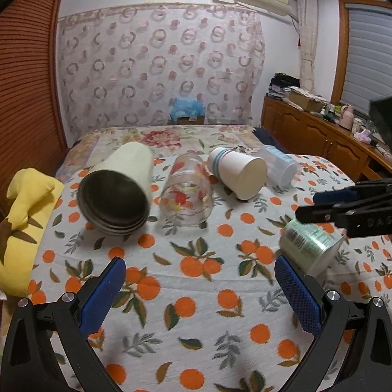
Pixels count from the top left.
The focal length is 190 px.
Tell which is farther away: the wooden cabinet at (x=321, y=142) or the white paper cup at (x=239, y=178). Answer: The wooden cabinet
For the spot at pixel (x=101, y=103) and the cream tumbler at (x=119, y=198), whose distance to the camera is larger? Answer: The spot at pixel (x=101, y=103)
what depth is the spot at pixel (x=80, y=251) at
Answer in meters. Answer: 0.193 m
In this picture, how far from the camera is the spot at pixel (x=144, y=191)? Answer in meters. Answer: 0.190 m
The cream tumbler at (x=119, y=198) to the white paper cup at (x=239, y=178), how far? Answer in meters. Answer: 0.171 m
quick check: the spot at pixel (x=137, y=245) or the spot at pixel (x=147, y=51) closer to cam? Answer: The spot at pixel (x=137, y=245)
